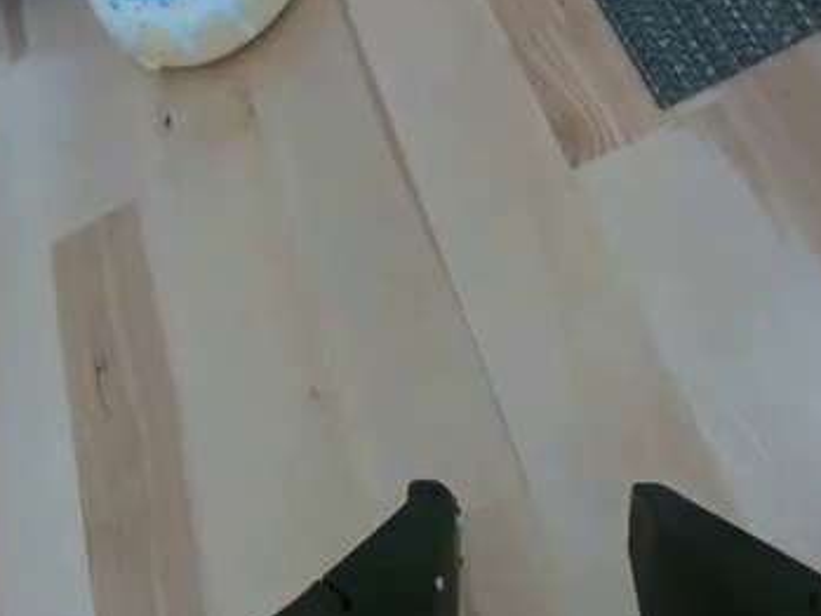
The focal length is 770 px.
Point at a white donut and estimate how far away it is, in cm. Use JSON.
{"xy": [184, 3], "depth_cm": 24.9}
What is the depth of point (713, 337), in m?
0.188
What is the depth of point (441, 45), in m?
0.244
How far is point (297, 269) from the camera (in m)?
0.235
